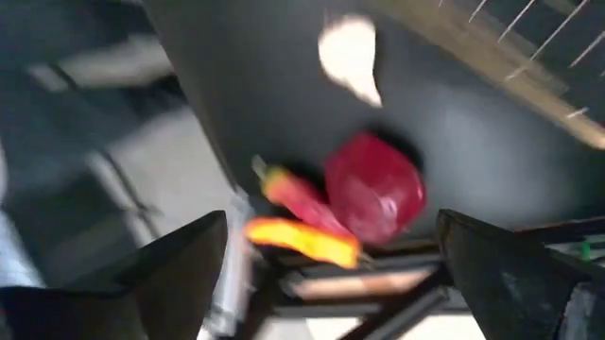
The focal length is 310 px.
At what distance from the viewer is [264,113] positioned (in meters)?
0.31

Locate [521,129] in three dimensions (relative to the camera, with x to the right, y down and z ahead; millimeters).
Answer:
(164, -31, 233)

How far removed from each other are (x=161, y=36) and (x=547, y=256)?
0.36 meters

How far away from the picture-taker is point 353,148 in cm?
27.2

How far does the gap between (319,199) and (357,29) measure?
0.16 m

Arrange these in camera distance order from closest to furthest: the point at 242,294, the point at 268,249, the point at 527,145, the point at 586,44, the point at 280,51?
the point at 586,44 → the point at 527,145 → the point at 280,51 → the point at 242,294 → the point at 268,249

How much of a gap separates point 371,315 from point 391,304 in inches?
0.76

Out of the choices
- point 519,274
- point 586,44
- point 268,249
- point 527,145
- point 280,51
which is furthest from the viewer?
point 268,249

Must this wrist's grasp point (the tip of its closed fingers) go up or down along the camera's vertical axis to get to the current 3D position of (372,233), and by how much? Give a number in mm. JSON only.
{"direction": "down", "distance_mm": 37}

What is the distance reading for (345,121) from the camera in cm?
28.2

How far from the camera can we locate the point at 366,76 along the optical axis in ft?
0.81

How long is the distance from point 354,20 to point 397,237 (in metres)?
0.20

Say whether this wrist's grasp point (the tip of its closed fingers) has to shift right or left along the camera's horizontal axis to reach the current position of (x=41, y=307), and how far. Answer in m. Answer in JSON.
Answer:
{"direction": "left", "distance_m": 0.046}

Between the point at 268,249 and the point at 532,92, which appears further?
the point at 268,249

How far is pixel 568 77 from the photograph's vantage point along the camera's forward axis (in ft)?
0.69

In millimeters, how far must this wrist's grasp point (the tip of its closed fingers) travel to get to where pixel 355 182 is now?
154

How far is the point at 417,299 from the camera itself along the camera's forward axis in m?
0.24

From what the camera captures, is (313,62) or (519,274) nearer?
(519,274)

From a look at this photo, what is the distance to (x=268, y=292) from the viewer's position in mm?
336

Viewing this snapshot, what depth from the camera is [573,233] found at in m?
0.24

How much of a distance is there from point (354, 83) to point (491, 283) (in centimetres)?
20.4

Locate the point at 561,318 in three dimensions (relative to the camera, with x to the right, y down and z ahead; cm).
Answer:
(5.0, 3.0, 6.0)

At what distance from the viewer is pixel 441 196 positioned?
0.27 m

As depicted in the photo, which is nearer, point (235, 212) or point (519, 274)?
point (519, 274)

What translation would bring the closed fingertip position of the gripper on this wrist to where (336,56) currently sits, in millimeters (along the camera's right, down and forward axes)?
(10, -104, 119)

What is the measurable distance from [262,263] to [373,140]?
0.654ft

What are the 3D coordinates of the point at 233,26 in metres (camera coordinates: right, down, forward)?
(-0.070, -0.136, 0.287)
